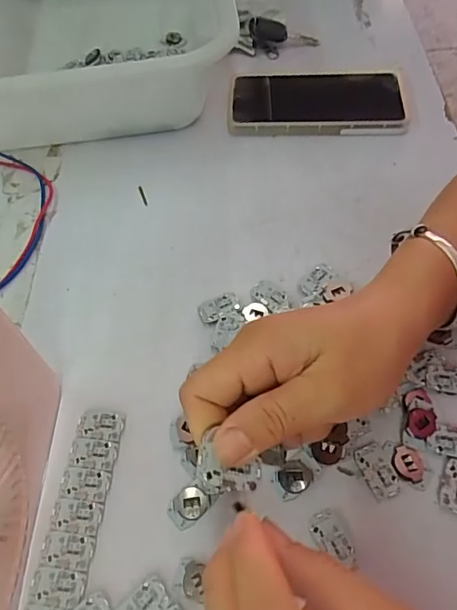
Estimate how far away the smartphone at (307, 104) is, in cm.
46.2
